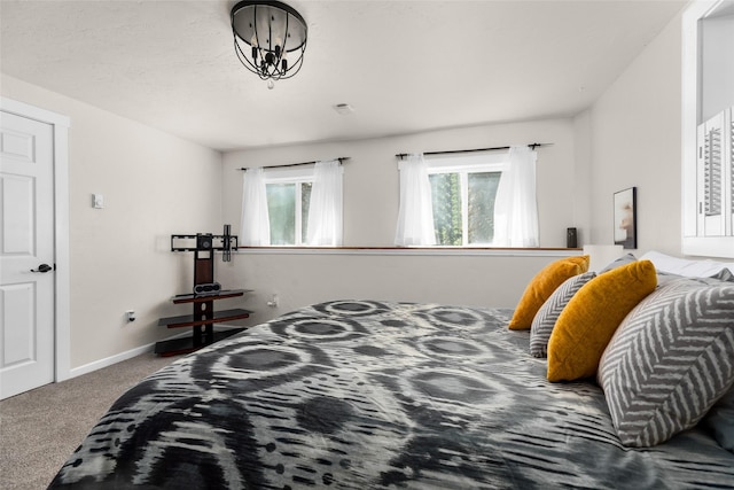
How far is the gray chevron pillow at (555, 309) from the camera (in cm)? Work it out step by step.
Opposite edges: (588, 271), (535, 357)
Actual size ≈ 41.0 cm
Size in pixels = sqrt((588 - 535)^2 + (357 - 271)^2) = 101 px
Focal length ≈ 340 px
Depth = focal length * actual size / size in pixels = 340 * 41.0 / 101 = 138.0 cm
